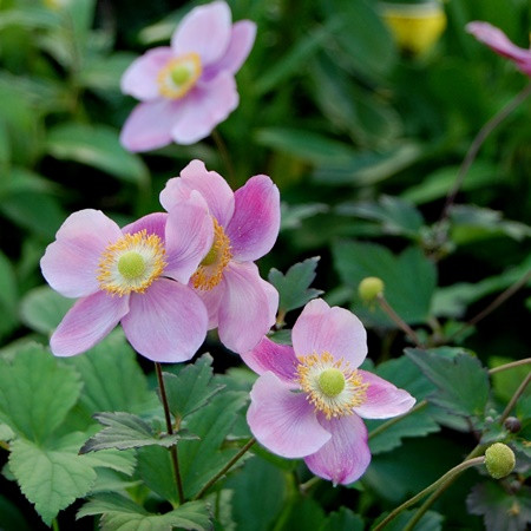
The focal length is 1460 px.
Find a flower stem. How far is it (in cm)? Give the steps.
Location: (170, 432)
Endpoints: (157, 361), (182, 502)
Size in the image = √((182 − 157)² + (502 − 361)²) = 143 px
Physical size ≈ 4.7 cm
Depth = focal length × physical size / size in the image = 1460 × 4.7 / 143 = 48.0 cm
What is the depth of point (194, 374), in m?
0.486
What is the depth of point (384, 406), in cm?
47.1
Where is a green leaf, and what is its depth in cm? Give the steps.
Location: (126, 433)
Endpoints: (91, 437), (194, 437)
Size in the image = 194 − 91 = 103 px
Physical size ≈ 3.2 cm
Depth = focal length × physical size / size in the image = 1460 × 3.2 / 103 = 45.4 cm
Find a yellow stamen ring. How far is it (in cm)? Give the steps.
Location: (330, 384)
Endpoints: (299, 359), (360, 405)
Size in the image = √((360 − 299)² + (405 − 359)²) = 76 px
Physical size ≈ 2.5 cm
Depth = focal length × physical size / size in the image = 1460 × 2.5 / 76 = 48.0 cm
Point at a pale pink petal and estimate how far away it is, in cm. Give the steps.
Location: (188, 237)
Endpoints: (178, 280), (197, 192)
Size in the image = √((197 − 178)² + (280 − 192)²) = 90 px
Physical size ≈ 2.8 cm
Depth = focal length × physical size / size in the image = 1460 × 2.8 / 90 = 45.4 cm
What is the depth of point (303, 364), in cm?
47.4
